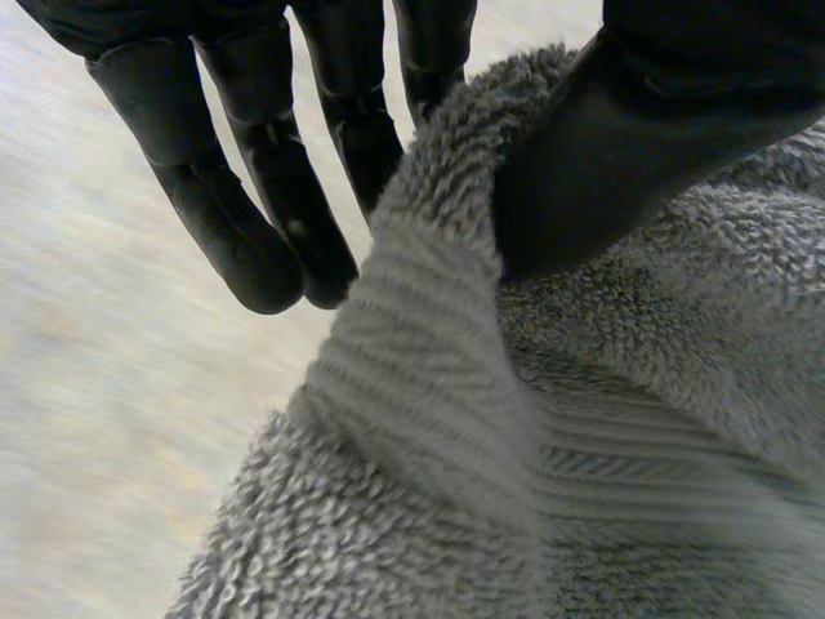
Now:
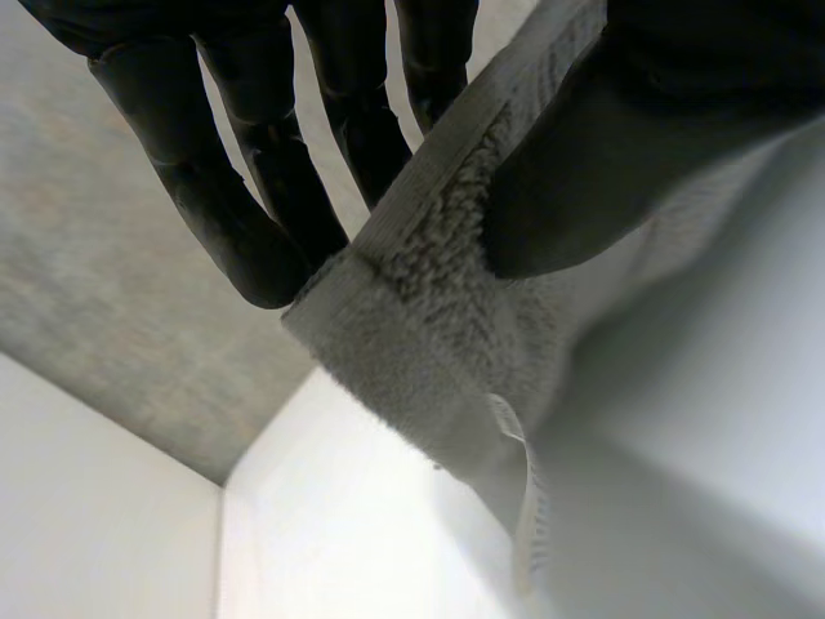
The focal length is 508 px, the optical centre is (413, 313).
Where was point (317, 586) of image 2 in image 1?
out of view
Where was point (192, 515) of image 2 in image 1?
out of view
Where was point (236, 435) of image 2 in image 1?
out of view
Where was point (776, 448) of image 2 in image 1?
out of view
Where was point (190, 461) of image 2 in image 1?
out of view
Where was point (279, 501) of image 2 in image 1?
out of view
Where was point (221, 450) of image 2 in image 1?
out of view
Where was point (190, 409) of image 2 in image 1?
out of view
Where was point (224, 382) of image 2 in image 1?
out of view
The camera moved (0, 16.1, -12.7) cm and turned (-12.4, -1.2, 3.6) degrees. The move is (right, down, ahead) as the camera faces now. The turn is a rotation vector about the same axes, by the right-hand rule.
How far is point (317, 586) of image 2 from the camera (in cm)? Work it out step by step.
In image 1: out of view, so can't triangulate
Estimated depth ≈ 37.5 cm
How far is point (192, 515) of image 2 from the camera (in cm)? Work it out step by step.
In image 1: out of view, so can't triangulate
Estimated depth ≈ 61.6 cm
